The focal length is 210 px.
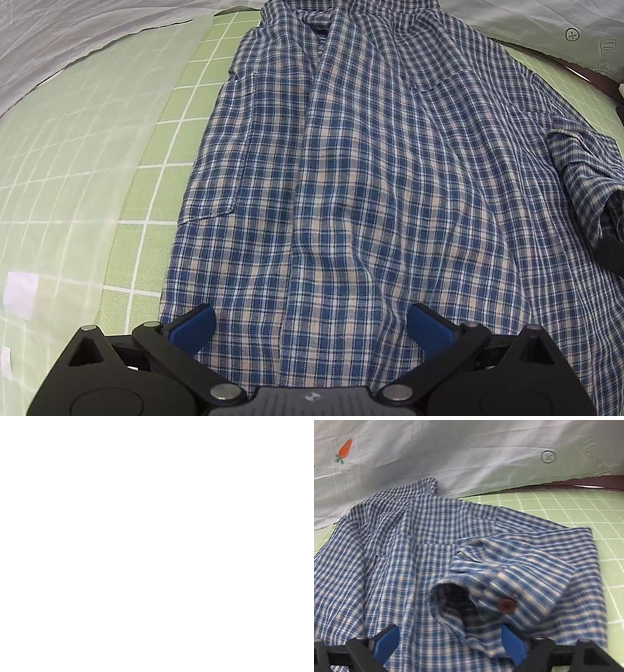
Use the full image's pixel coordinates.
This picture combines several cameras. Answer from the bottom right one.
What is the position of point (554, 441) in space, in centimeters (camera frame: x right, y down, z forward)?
(16.2, -20.2, 33.3)

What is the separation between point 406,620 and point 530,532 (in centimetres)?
19.7

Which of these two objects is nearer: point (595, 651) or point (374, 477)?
point (595, 651)

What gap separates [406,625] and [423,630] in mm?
17

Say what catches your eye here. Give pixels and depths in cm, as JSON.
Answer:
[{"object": "shirt", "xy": [392, 564], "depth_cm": 23.5}, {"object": "cuff", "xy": [498, 589], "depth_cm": 14.9}]

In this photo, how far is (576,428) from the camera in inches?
11.95

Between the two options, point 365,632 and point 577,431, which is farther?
point 577,431

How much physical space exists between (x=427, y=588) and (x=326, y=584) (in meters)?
0.144

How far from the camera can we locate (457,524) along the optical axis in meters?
0.310

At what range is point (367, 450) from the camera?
38.4 cm

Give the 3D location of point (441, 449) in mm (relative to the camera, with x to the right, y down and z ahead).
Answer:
(-53, -201, 392)

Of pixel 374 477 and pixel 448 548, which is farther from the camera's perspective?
pixel 374 477

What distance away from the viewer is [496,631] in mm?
151

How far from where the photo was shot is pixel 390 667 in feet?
0.501

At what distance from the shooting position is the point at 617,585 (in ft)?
0.649

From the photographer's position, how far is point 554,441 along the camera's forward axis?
13.06 inches

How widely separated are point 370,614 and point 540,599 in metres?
0.178

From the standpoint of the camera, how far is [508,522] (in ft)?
1.008
